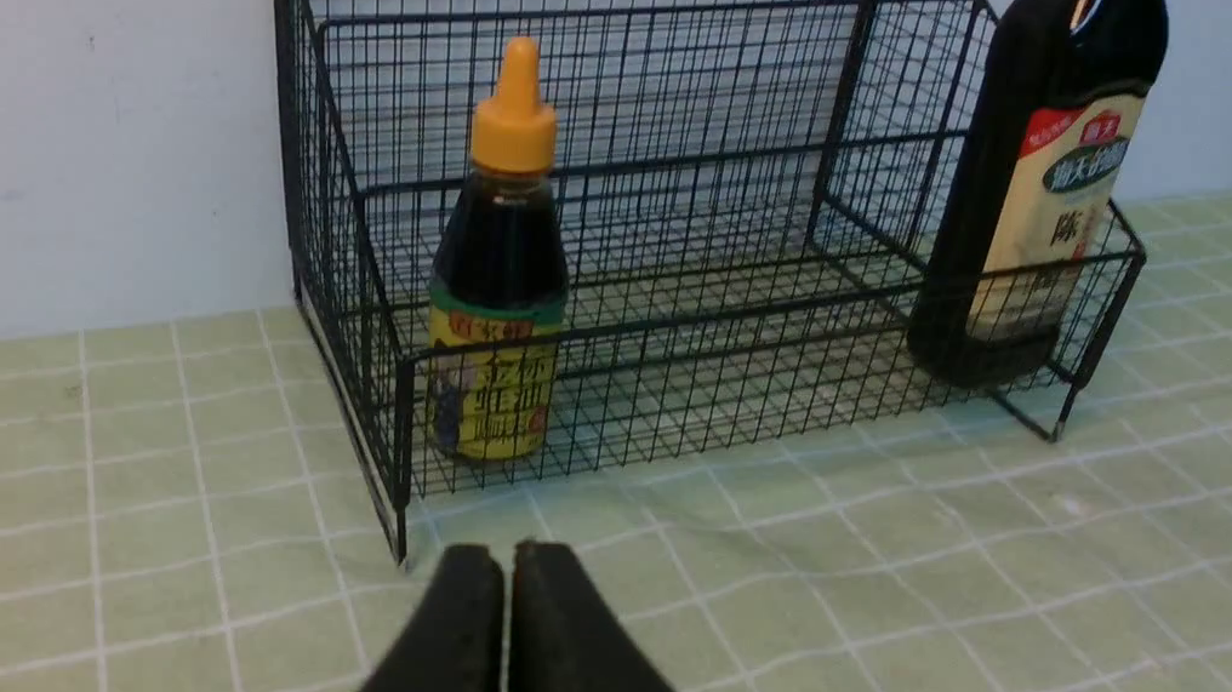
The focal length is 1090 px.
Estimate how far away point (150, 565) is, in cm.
46.5
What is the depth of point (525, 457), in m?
0.53
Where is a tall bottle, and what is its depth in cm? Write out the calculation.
Position in the image: (1078, 51)
Endpoints: (976, 110), (1119, 164)
Span in the image = √((1119 - 976)² + (164 - 110)²) = 153 px
Actual span ≈ 6.3 cm
Depth = focal length · actual span / span in the image = 1090 · 6.3 / 153 = 44.9 cm
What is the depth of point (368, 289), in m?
0.46
